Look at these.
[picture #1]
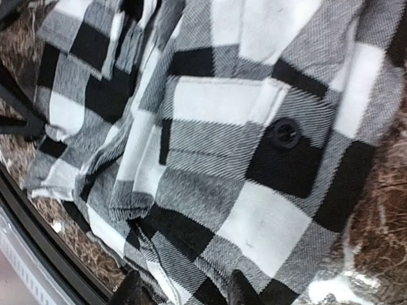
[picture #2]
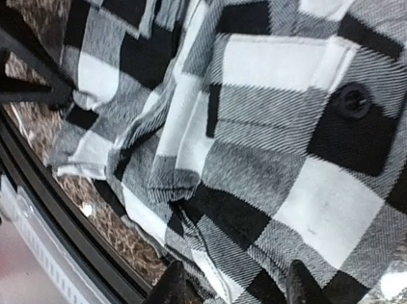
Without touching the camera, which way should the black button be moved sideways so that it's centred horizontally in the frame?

Left

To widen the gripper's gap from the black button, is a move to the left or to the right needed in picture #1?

Left

